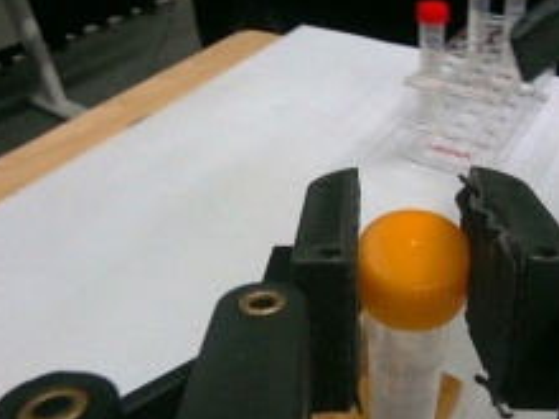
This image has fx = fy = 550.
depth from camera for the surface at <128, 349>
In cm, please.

33.6 centimeters.

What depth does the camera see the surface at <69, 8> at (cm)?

232.5 centimeters.

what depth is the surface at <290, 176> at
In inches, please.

17.7 inches.

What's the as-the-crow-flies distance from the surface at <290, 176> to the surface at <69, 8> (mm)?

2194 millimeters.

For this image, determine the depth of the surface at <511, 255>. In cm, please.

6.7 centimeters.

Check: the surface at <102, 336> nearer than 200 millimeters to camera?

No.

